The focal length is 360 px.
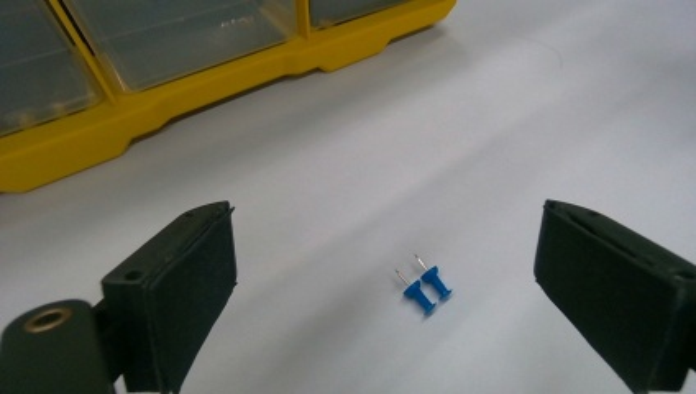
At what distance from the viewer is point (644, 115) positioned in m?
0.236

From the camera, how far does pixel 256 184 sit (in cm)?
19.1

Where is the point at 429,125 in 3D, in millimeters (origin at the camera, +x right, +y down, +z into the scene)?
(51, -45, 224)

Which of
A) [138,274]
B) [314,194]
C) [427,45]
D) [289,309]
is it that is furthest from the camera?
[427,45]

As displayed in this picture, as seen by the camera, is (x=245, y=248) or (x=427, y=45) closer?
(x=245, y=248)

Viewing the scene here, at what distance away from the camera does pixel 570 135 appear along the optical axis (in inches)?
8.74

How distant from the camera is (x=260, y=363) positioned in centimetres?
13.7

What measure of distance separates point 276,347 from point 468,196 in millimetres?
121

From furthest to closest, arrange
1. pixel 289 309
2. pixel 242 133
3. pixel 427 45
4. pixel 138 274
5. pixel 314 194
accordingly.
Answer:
pixel 427 45 > pixel 242 133 > pixel 314 194 > pixel 289 309 > pixel 138 274

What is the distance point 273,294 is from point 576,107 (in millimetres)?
230

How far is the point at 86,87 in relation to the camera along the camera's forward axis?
0.178 meters

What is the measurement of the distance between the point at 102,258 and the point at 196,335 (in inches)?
4.66

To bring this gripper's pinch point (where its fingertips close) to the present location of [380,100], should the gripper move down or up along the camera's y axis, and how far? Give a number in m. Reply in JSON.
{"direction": "up", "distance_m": 0.072}

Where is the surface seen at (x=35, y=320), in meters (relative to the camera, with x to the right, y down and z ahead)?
(-0.051, 0.020, 0.058)

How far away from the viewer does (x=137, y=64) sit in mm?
187

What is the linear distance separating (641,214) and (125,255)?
25.9 centimetres

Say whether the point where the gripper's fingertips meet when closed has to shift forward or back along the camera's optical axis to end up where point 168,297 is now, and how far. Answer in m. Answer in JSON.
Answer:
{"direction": "back", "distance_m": 0.048}

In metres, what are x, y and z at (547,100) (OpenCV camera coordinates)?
(0.137, -0.066, 0.243)

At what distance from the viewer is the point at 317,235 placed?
0.568ft

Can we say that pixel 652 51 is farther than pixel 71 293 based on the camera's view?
Yes

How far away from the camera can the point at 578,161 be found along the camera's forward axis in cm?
20.8

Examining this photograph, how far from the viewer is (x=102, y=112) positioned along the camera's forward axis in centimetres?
18.5

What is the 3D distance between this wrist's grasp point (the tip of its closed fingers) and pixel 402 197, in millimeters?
78

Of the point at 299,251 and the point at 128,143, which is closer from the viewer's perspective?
the point at 299,251

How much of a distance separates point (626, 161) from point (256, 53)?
0.233m

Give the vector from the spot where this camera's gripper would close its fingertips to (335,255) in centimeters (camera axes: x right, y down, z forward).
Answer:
(-1.5, 2.0, 5.3)

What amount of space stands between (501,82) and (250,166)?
18.6 centimetres
